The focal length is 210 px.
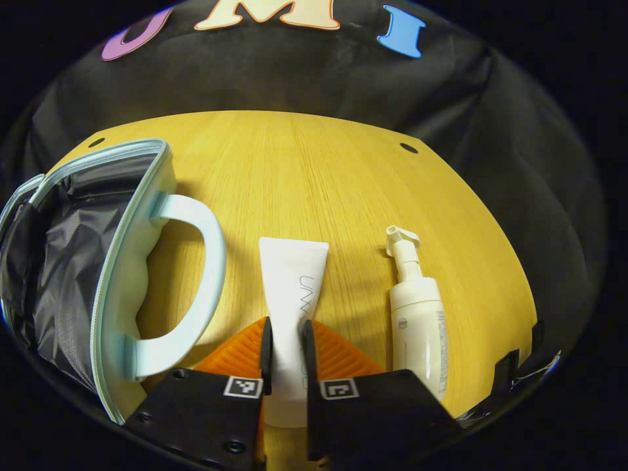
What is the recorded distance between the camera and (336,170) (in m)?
0.310

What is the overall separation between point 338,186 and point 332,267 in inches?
5.60

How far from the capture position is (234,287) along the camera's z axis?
0.160m

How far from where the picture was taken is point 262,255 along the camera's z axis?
173 mm

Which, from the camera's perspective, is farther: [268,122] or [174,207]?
[268,122]

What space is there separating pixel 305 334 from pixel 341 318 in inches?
1.99

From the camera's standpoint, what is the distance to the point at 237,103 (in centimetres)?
42.7

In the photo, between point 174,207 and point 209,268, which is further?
point 174,207

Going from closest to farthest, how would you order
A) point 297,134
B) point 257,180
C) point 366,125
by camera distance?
1. point 257,180
2. point 297,134
3. point 366,125

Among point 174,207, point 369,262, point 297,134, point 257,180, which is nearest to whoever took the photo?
point 174,207

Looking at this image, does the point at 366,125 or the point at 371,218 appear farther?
the point at 366,125

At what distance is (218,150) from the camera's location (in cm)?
29.6

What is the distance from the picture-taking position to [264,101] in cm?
44.2

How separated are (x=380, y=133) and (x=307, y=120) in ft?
0.682

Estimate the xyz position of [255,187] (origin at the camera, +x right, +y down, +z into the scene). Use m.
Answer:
(-0.072, -0.069, 0.248)

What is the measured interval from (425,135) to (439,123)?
0.075 meters

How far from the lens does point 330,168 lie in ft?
1.020

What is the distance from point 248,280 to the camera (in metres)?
0.167

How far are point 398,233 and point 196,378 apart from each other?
0.633 ft

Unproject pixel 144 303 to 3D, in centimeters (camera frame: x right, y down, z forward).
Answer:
(-14.0, 6.5, 12.3)

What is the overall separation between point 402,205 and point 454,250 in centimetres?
10.8

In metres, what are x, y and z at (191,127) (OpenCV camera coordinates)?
(-0.262, -0.276, 0.348)

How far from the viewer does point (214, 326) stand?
0.440 feet
